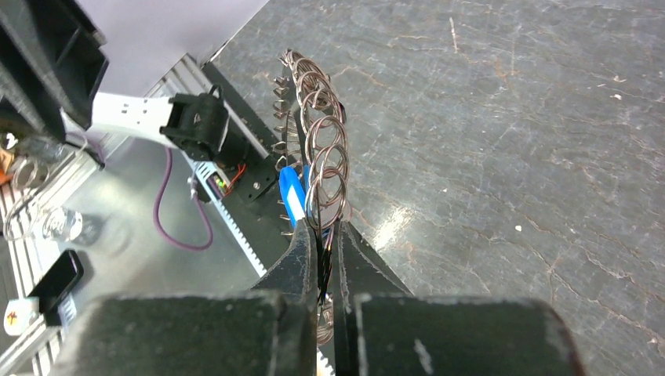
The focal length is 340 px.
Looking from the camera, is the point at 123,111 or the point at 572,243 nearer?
the point at 572,243

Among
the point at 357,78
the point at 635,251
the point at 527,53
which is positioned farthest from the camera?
the point at 357,78

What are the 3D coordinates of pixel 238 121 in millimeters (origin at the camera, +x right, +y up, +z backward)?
(-171, 125, -624)

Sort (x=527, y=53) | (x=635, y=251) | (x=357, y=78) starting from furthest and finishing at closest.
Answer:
1. (x=357, y=78)
2. (x=527, y=53)
3. (x=635, y=251)

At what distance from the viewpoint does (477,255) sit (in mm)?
414

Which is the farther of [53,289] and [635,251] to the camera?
[53,289]

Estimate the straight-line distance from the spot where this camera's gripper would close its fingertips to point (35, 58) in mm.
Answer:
179

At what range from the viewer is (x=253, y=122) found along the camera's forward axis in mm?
612

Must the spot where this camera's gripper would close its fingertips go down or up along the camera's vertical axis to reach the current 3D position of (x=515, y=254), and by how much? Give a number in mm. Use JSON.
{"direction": "down", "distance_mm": 61}

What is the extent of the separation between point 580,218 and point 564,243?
1.35 inches

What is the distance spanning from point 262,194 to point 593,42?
512 millimetres

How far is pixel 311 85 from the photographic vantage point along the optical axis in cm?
13.7

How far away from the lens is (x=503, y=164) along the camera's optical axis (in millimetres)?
435

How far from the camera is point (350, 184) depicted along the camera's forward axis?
50.4 centimetres

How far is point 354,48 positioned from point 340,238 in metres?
0.529

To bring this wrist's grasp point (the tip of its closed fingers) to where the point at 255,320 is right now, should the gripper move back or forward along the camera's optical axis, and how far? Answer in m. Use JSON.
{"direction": "back", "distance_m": 0.117}

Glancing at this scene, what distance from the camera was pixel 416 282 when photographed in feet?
1.414

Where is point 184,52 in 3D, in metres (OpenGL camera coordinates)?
(-0.321, 0.299, -0.737)

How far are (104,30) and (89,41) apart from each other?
51.0cm

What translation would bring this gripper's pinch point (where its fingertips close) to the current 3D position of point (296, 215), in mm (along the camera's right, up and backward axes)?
(-13, 6, -1)

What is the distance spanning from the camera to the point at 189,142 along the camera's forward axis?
47.0cm

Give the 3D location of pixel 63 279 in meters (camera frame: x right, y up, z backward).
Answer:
(-0.513, -0.174, -0.642)

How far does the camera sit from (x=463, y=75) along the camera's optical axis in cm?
49.2

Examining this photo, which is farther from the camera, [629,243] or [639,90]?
[639,90]

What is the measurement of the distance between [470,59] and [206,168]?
0.474 meters

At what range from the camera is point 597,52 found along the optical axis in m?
0.436

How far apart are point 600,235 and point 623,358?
0.125m
